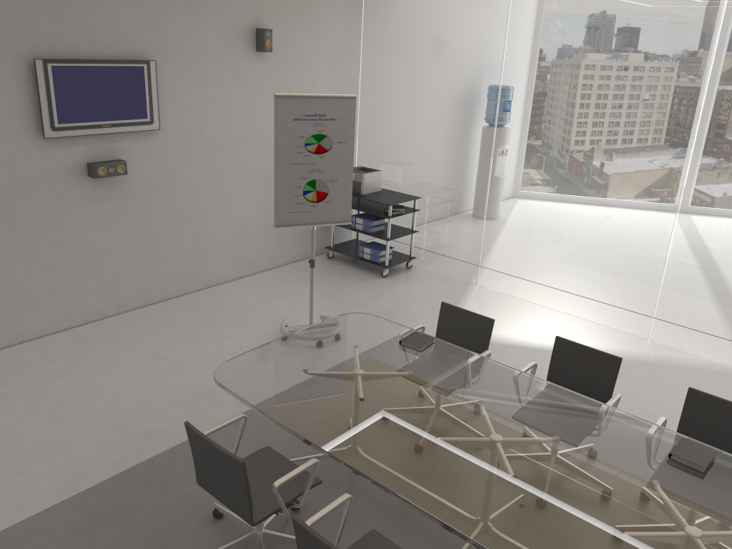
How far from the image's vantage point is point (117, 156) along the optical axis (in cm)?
547

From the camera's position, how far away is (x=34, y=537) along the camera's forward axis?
328 centimetres

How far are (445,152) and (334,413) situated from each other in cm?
436

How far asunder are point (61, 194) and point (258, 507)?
136 inches

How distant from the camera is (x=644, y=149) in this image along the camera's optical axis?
5.57 m

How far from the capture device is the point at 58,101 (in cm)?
493

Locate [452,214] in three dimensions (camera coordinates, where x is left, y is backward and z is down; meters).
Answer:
(-0.97, -7.06, -0.66)

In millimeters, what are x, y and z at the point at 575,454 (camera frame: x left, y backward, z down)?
(-989, -2988, 848)

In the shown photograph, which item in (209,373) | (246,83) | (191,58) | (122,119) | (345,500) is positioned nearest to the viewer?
(345,500)

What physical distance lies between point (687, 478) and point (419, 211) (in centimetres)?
485

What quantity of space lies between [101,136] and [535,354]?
163 inches

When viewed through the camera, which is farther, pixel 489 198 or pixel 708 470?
pixel 489 198

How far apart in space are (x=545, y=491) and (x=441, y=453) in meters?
0.49

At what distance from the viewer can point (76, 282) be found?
216 inches

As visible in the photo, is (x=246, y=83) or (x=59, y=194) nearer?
(x=59, y=194)

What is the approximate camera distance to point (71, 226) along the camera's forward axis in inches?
210

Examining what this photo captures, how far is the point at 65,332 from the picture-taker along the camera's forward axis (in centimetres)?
548

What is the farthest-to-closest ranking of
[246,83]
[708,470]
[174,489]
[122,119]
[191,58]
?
1. [246,83]
2. [191,58]
3. [122,119]
4. [174,489]
5. [708,470]

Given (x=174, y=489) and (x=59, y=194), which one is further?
(x=59, y=194)

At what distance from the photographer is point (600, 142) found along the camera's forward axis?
5809mm

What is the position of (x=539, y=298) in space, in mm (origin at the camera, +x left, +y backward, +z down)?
(-1802, -6590, 249)

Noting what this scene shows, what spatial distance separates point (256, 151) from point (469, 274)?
268 cm

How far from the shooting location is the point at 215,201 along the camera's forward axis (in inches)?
251
